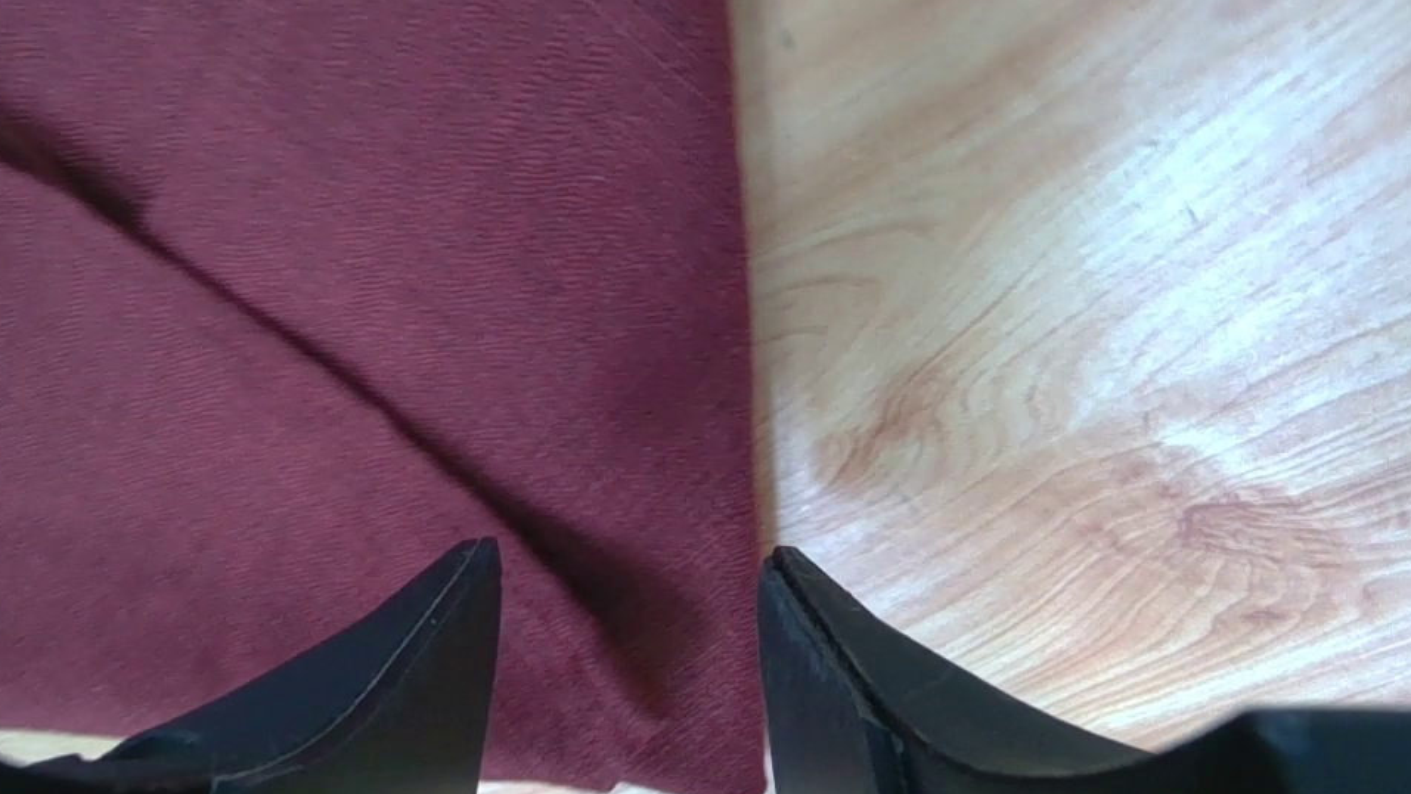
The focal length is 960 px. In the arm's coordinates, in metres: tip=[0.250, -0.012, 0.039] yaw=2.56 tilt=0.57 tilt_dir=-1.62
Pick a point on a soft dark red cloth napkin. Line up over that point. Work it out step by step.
Soft dark red cloth napkin: at (229, 230)
Where the gripper would land: (670, 496)
Error right in the picture ≈ -0.088 m
Error up in the picture ≈ 0.044 m
Picture right, in the arm's axes = (cos(yaw), sin(yaw)) = (cos(2.56), sin(2.56)) = (-0.836, 0.549)
Picture up, in the arm's axes = (-sin(yaw), cos(yaw)) = (-0.549, -0.836)
Move = error right · picture right + error up · picture up = -0.088 · (-0.836, 0.549) + 0.044 · (-0.549, -0.836) = (0.049, -0.085) m
Goal = tip + move = (0.250, -0.012) + (0.049, -0.085) = (0.299, -0.097) m
Length of the move = √(0.049² + (-0.085)²) = 0.098 m
Already lined up (within 0.02 m)? 0.098 ≥ 0.02, so no
